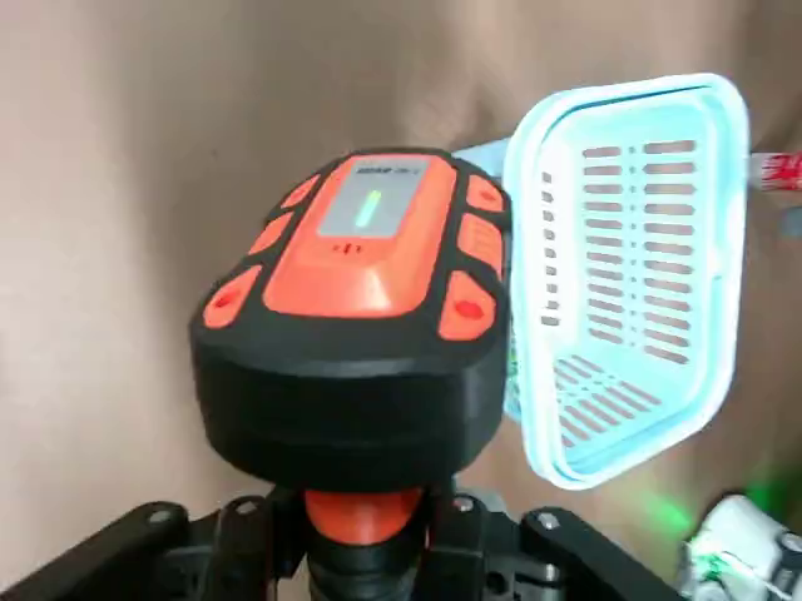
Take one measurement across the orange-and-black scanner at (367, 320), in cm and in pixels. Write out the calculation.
Physical size ≈ 5.9 cm
Edges: (192, 318), (509, 322)
Size in the image = √((509 - 192)² + (322 - 318)²) = 317 px
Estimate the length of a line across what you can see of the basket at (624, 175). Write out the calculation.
Physical size ≈ 31.6 cm
Edges: (620, 85), (636, 465)
Size in the image = √((636 - 620)² + (465 - 85)²) = 380 px
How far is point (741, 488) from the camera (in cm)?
88.6
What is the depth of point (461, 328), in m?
0.09
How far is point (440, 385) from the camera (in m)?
0.08
